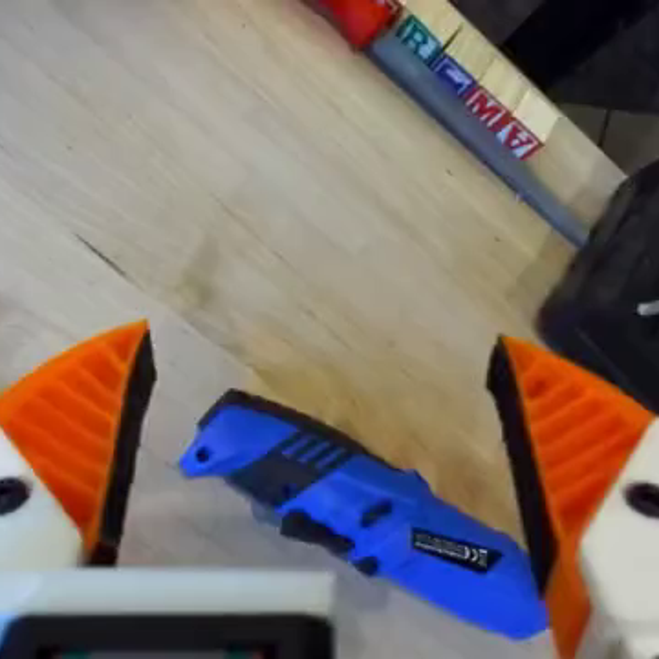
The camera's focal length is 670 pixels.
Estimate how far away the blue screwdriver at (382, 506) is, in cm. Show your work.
Physical size ≈ 5.0 cm
Endpoints: (351, 566), (402, 469)
Size in the image = √((402 − 351)² + (566 − 469)²) = 110 px
Depth = focal length × physical size / size in the image = 670 × 5.0 / 110 = 30.5 cm
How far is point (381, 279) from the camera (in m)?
0.393
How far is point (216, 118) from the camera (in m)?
0.375
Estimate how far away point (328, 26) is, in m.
0.430
